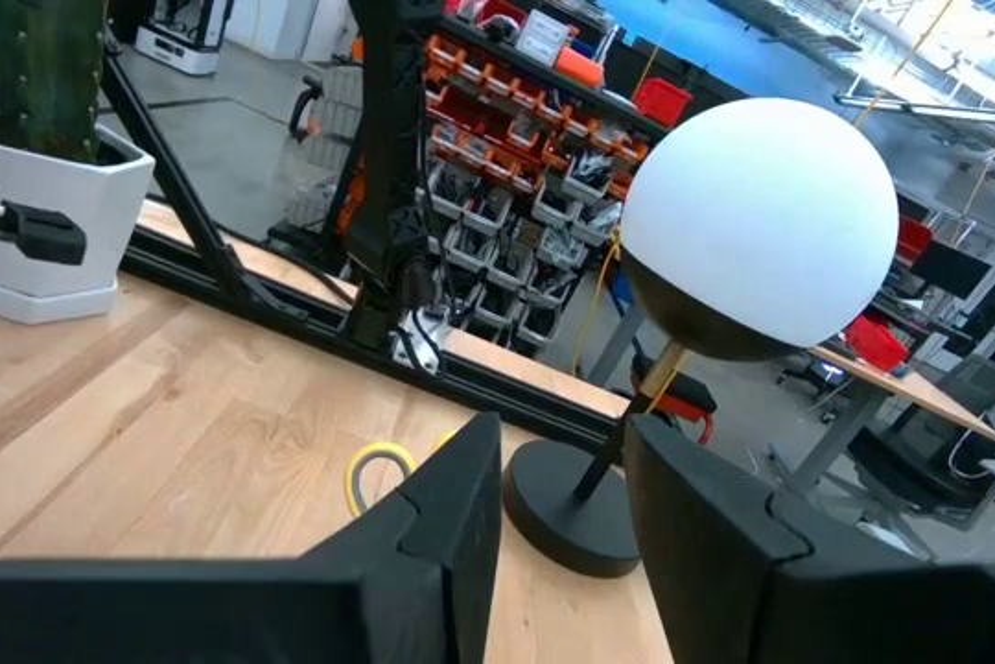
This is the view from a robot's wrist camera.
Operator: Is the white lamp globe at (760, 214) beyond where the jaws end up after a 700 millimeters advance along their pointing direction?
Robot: No
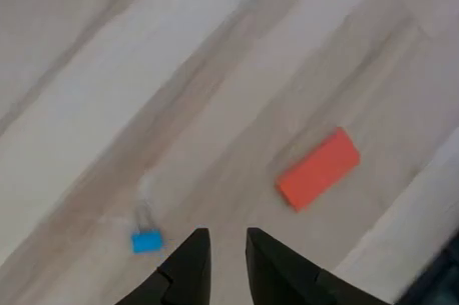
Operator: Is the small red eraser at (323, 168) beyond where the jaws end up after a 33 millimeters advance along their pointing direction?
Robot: Yes
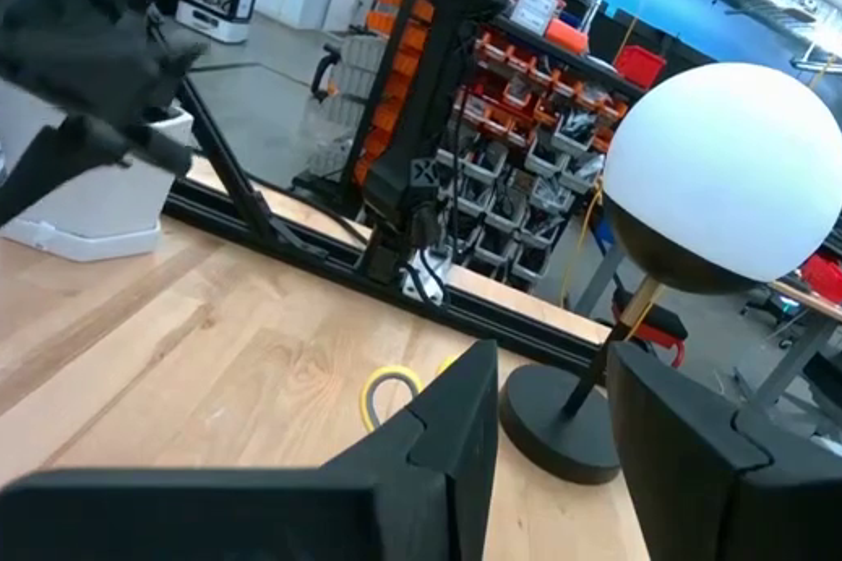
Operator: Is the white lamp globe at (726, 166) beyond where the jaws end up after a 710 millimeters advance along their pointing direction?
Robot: No
